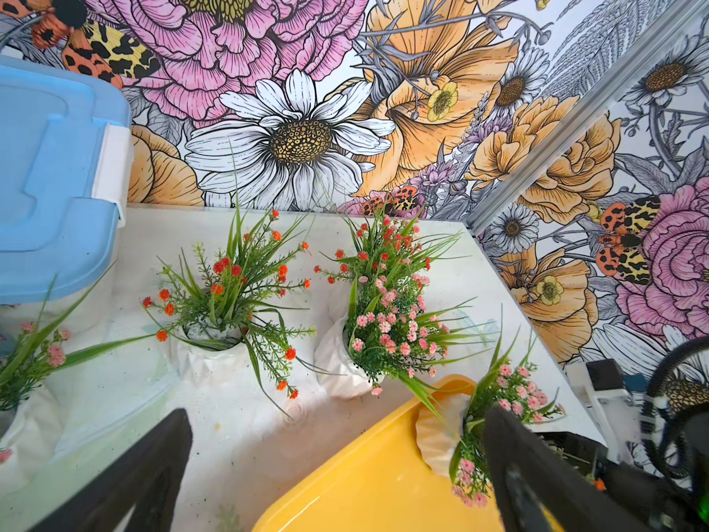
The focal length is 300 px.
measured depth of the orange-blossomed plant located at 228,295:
0.27m
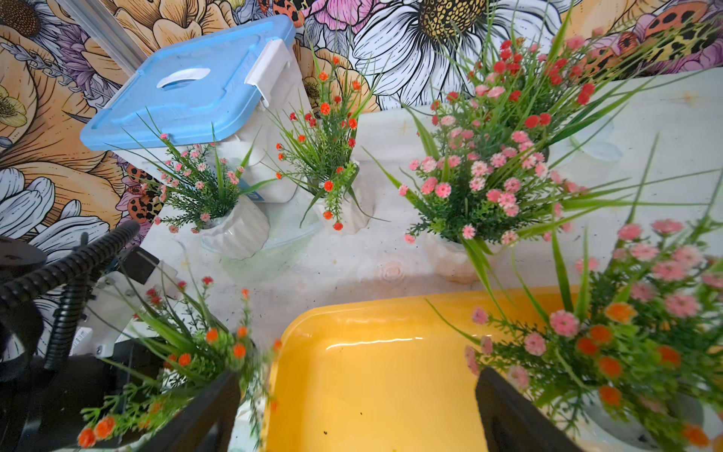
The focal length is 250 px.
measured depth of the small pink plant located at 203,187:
0.32m
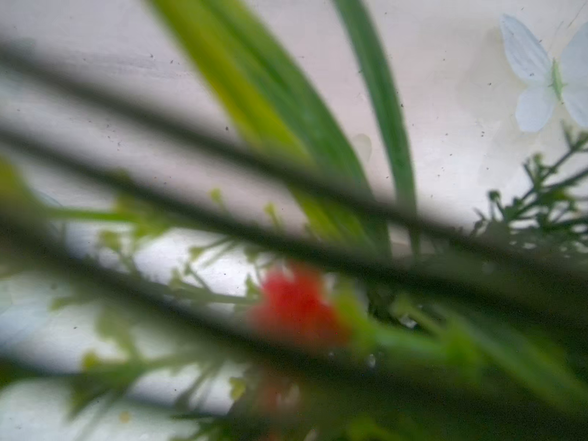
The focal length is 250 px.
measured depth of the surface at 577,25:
0.18m
